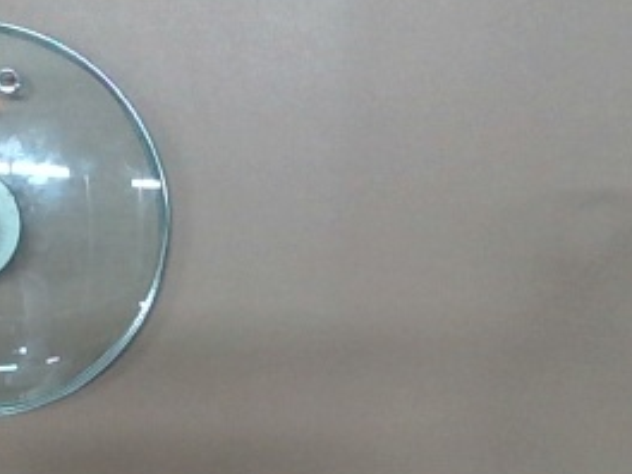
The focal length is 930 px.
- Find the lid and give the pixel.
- <65, 269>
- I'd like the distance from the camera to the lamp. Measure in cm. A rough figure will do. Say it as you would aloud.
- no lamp in this image
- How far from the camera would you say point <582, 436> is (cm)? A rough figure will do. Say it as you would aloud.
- sixty centimetres
